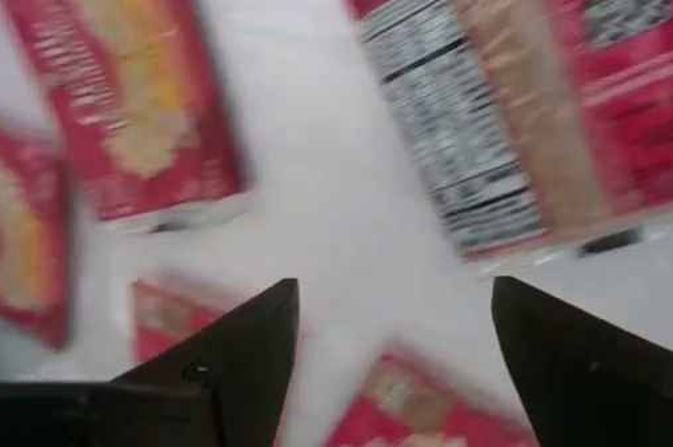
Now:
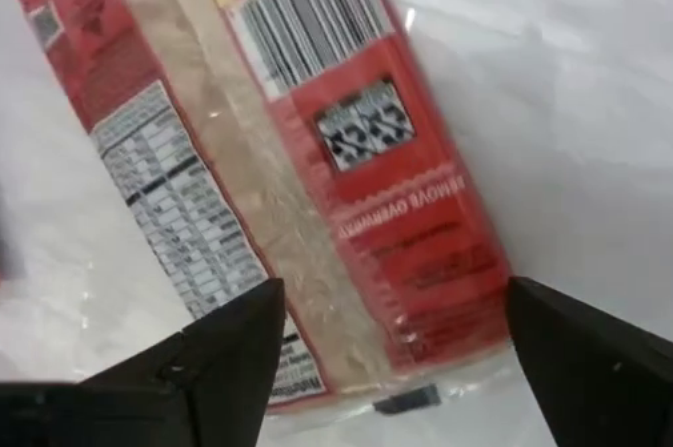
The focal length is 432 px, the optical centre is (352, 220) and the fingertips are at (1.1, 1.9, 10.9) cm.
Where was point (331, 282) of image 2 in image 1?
[567, 143]
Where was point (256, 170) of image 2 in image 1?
[519, 49]
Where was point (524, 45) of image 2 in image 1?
out of view
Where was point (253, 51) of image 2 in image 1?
out of view
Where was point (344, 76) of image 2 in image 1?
out of view
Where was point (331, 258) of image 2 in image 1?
[571, 123]
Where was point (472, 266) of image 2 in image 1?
out of view
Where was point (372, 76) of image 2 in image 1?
out of view
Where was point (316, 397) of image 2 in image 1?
[532, 240]
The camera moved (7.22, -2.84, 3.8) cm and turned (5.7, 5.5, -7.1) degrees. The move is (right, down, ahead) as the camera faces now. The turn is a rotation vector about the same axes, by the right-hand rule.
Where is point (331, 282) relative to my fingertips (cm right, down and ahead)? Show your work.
In image 1: (567, 143)
Lens distortion: small
Without the rotation = (567, 143) rotated by (-5.7, -5.5, 7.1) degrees = (521, 212)
Parallax in x = 521 − 331 = 190 px
Pixels from centre = 521 − 352 = 169 px
Depth = (focal length × move right − pixels from centre × move ahead) ÷ parallax = (432 × 7.22 − 169 × 3.8) ÷ 190 = (3119.04 − 642.2) ÷ 190 = 2476.84 ÷ 190 = 13.0 cm
Right of the camera = (x − centre x) × depth ÷ focal length = (331 − 352) × 13.0 ÷ 432 = -0.6 cm
Down from the camera = (y − centre y) × depth ÷ focal length = (282 − 220) × 13.0 ÷ 432 = 1.9 cm
Offset = (right, down, depth) − fingertips = (-0.6, 1.9, 13.0) − (1.1, 1.9, 10.9) = (-1.7, 0.0, 2.1) cm
Is that point where the fingertips would close? no
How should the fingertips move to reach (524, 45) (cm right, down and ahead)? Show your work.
In image 1: out of view, so can't triangulate
Depth ≈ 10.3 cm
Right of the camera = (x − centre x) × depth ÷ focal length = (524 − 352) × 10.3 ÷ 432 = 4.1 cm
Down from the camera = (y − centre y) × depth ÷ focal length = (45 − 220) × 10.3 ÷ 432 = -4.2 cm
Offset = (right, down, depth) − fingertips = (4.1, -4.2, 10.3) − (1.1, 1.9, 10.9) = (3.0, -6.1, -0.6) cm
Is that point where the fingertips would close? no
